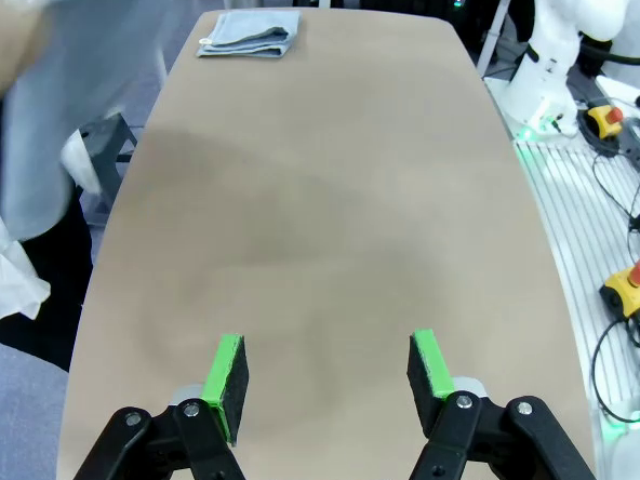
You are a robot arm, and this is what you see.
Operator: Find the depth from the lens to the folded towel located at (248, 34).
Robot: 69.9cm
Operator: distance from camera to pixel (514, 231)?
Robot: 48.7cm
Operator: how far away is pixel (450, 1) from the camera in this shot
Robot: 170.0cm
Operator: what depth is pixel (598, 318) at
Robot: 56.8cm
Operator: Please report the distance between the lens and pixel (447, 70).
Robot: 68.9cm
